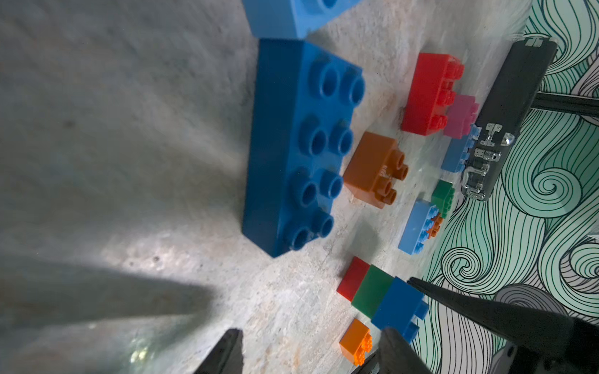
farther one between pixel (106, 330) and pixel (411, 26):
pixel (411, 26)
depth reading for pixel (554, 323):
116 millimeters
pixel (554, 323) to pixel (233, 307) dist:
163 millimeters
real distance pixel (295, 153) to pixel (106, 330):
72 millimeters
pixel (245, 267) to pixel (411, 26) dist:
157 millimeters
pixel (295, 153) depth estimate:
76 millimeters
